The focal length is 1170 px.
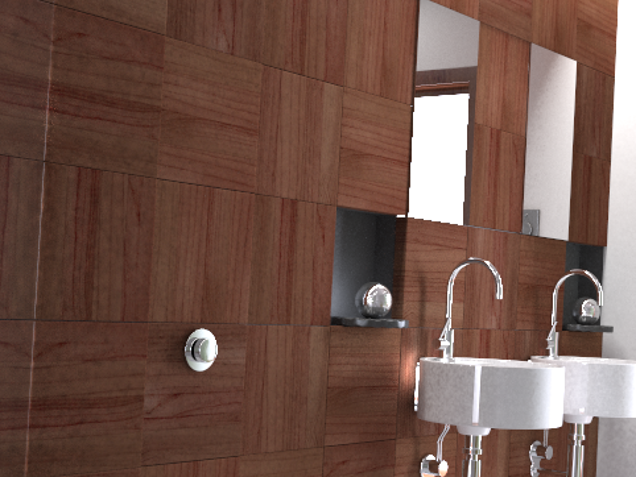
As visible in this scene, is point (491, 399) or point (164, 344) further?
point (164, 344)

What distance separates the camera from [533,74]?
167 cm

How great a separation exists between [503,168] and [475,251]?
0.13 meters

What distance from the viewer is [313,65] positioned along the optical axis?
1.95 meters

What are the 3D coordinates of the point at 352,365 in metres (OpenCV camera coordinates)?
(0.06, 0.20, 1.84)

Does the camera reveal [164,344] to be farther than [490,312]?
Yes

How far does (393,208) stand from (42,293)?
0.88 m

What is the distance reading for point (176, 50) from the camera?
2165 mm

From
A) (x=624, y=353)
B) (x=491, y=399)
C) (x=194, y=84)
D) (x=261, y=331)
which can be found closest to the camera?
(x=624, y=353)

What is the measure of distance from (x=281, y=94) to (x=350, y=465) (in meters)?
0.63

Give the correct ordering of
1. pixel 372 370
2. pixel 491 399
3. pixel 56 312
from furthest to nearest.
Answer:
pixel 56 312 > pixel 372 370 > pixel 491 399

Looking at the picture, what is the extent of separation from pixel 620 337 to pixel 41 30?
4.53 ft

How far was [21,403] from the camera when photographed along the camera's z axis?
92.7 inches

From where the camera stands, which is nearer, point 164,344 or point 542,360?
point 542,360

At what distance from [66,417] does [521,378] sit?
3.35 ft

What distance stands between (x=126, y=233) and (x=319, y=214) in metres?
0.47

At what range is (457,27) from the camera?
1.76 m

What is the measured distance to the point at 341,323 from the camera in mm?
1867

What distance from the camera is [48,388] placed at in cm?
234

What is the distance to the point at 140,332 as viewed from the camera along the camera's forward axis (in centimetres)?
217

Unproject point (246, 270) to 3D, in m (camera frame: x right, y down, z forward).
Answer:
(-0.12, 0.06, 2.01)

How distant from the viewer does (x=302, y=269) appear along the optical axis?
6.33 feet

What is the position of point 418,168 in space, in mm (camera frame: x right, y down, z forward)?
(155, -108, 1789)
